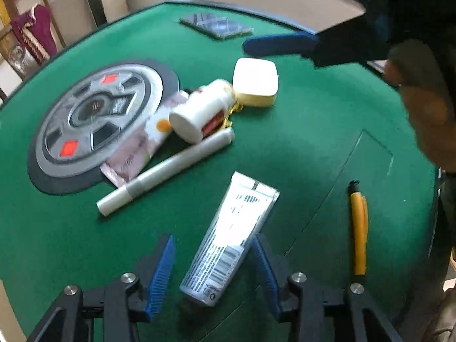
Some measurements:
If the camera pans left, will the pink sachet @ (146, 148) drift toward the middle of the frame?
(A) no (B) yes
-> B
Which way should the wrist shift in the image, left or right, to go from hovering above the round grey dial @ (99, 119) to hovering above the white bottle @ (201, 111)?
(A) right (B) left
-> A
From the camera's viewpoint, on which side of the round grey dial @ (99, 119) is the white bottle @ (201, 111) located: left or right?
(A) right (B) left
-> A
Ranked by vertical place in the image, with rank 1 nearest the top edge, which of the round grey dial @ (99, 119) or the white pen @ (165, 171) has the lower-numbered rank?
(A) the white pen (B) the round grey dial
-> B
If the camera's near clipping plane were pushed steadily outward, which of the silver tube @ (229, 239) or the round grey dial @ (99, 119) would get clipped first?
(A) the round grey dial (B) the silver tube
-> B
